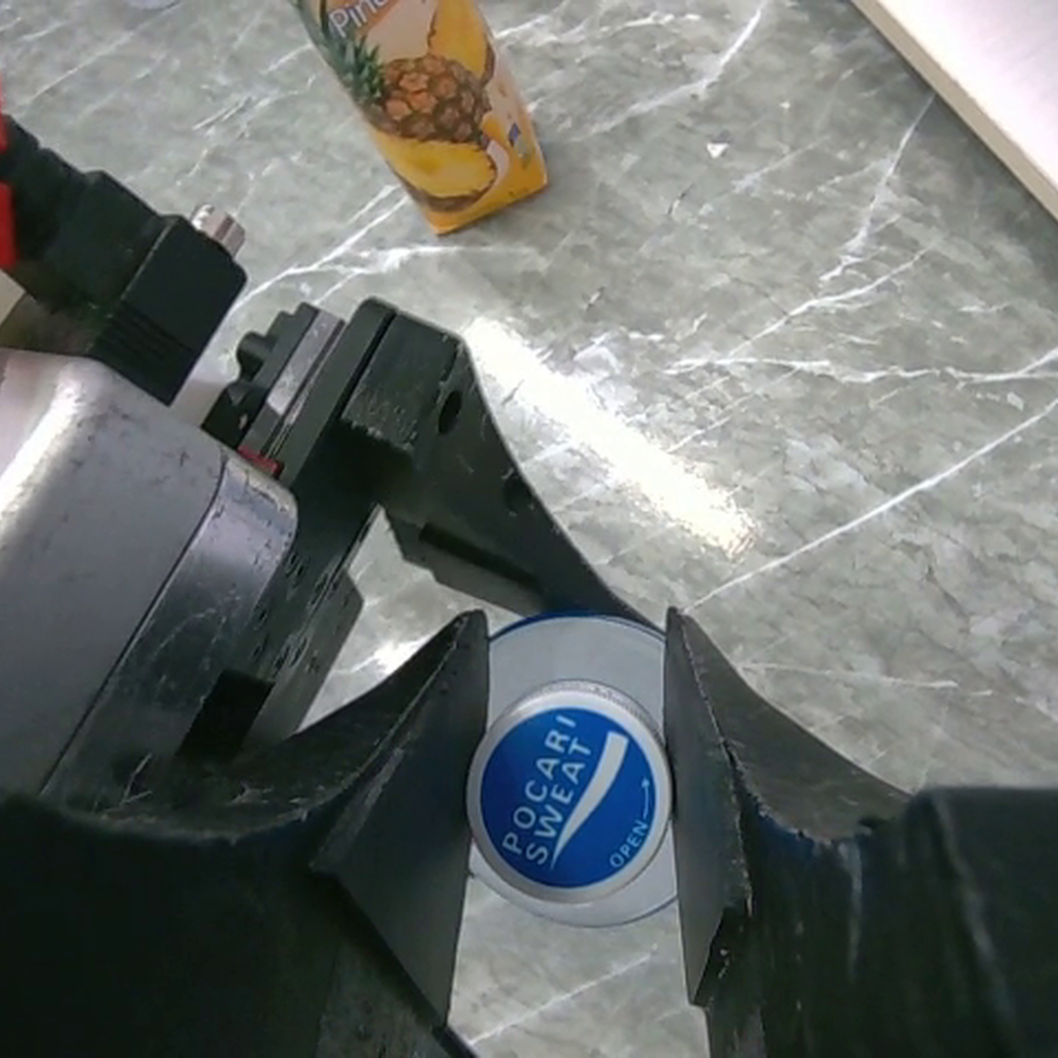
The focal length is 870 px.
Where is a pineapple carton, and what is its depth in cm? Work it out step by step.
Position in the image: (424, 76)
Endpoints: (366, 121), (494, 53)
Size in pixels = sqrt((494 - 366)^2 + (121 - 53)^2) = 145 px
Physical size: about 6.7 cm
Distance = focal length * physical size / size in pixels = 870 * 6.7 / 145 = 40.2 cm
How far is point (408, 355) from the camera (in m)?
0.139
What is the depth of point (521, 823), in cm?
12.0
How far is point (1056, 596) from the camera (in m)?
0.378
